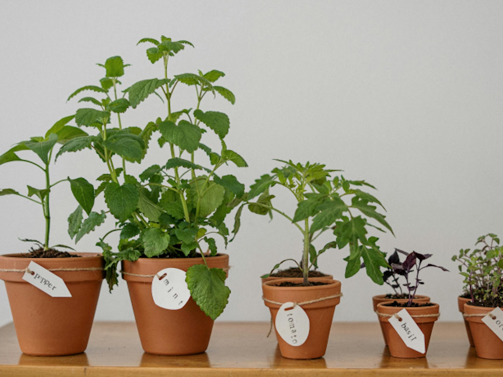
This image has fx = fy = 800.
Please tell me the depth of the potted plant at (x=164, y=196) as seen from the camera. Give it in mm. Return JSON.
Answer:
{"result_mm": 940}
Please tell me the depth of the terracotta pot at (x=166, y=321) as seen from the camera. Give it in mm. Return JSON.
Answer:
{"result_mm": 900}
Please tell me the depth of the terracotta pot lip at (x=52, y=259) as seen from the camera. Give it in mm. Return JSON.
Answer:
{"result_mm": 887}
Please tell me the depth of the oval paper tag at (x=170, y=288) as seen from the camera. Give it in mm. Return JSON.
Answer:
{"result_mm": 882}
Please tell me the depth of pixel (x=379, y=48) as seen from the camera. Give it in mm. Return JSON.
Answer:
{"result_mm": 1233}
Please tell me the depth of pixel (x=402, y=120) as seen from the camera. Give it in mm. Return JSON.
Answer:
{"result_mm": 1231}
